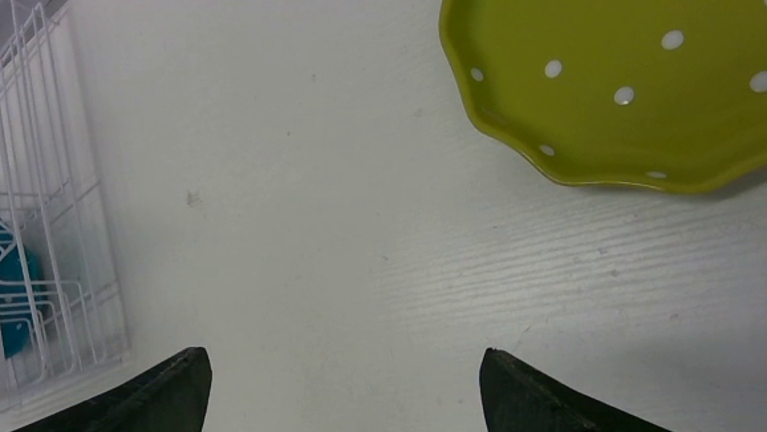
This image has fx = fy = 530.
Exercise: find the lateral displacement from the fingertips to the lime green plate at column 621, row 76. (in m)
0.119m to the right
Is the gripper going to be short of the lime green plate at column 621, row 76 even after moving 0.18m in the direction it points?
no
